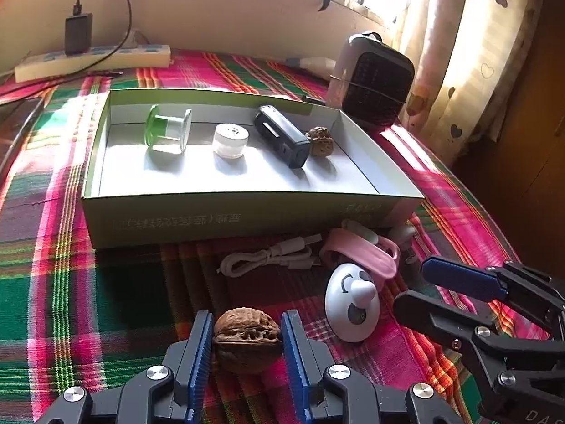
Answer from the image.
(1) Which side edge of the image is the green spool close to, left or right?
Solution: left
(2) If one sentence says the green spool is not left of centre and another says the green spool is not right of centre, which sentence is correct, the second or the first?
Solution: the second
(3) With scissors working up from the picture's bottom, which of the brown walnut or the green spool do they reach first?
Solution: the brown walnut
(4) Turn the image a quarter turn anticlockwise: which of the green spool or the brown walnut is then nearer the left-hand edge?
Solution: the green spool
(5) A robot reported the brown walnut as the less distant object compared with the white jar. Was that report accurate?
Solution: yes
